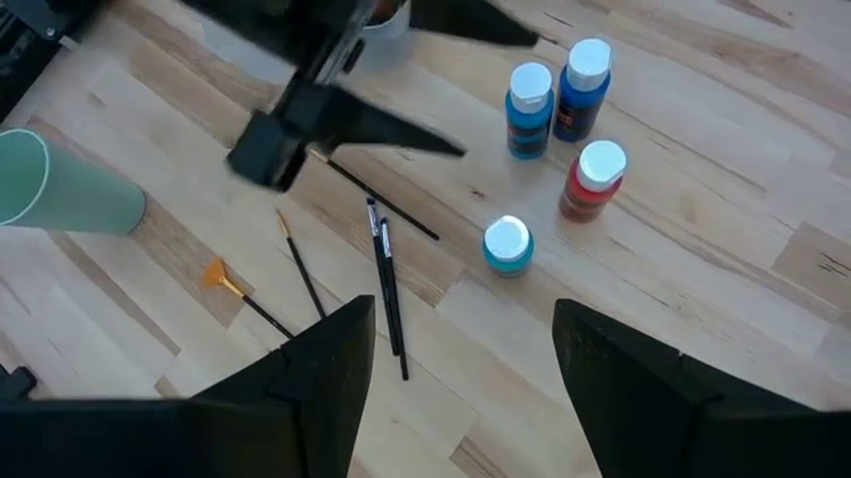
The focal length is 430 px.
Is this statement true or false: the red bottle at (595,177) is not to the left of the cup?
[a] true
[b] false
[a] true

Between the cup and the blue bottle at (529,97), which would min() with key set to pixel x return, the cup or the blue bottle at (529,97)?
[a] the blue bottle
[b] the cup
[b] the cup

